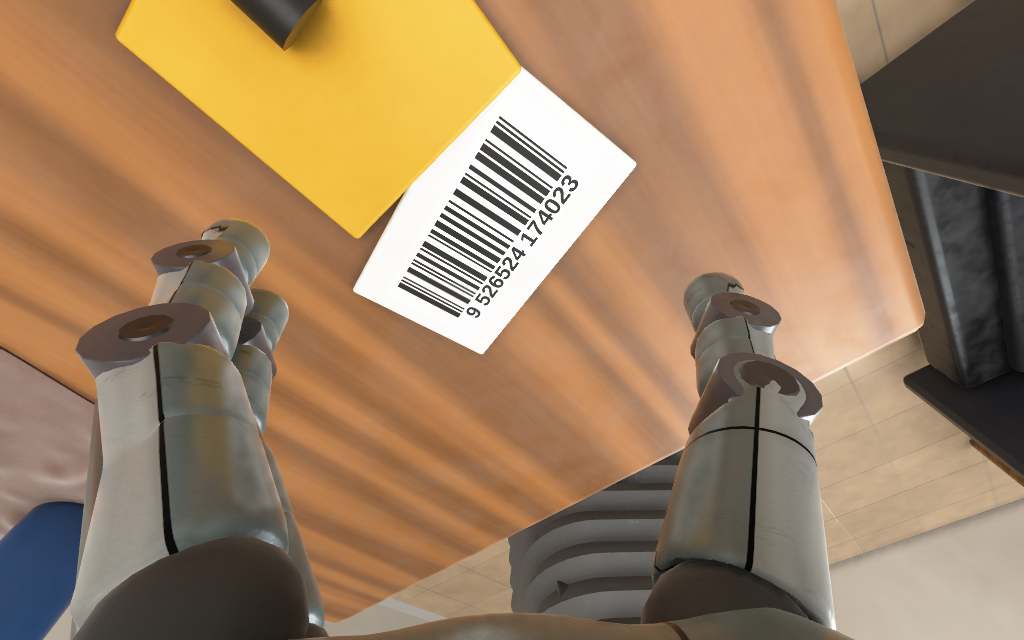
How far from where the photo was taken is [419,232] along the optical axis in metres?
0.18

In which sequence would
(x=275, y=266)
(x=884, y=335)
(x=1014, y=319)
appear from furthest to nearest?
(x=1014, y=319) > (x=884, y=335) > (x=275, y=266)

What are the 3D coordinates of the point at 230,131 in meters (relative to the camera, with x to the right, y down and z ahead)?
(-0.113, -0.076, 0.155)

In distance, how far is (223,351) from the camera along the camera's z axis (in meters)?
0.07

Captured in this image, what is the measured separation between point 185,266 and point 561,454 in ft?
0.84

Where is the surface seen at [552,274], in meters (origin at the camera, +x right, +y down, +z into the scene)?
(0.021, -0.024, 0.204)

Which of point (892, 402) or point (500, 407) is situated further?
point (892, 402)

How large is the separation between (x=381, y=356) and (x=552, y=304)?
0.10 meters

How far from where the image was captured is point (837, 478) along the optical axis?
1.62 metres

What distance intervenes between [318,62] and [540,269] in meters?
0.12

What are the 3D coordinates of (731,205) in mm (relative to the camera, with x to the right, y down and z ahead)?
(107, -56, 188)

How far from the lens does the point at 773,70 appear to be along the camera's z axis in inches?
6.19

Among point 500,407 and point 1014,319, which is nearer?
point 500,407

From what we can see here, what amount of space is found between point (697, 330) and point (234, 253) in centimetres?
12.7

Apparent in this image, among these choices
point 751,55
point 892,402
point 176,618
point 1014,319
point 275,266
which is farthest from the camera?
point 892,402

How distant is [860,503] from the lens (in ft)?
5.72

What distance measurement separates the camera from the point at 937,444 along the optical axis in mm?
1523

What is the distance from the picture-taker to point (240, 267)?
0.316 ft

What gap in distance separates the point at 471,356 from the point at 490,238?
0.08 m

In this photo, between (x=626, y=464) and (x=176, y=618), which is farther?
(x=626, y=464)

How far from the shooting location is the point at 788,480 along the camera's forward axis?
0.197ft

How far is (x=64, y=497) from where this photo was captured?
0.29 meters

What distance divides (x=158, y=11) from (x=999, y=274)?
139.1 centimetres
